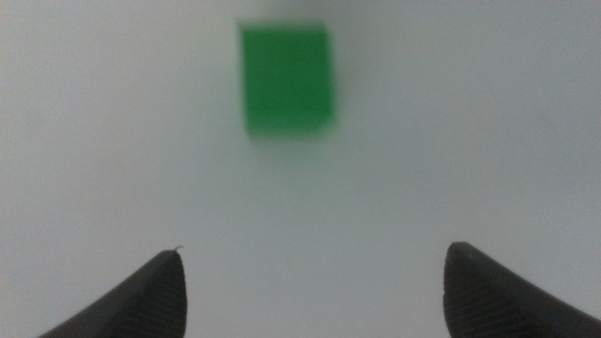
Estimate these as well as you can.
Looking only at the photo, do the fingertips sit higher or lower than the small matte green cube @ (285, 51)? Lower.
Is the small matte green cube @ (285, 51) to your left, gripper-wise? Yes.
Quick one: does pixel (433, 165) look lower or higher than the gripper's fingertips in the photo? Higher.
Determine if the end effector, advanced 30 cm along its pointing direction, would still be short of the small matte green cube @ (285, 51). No.
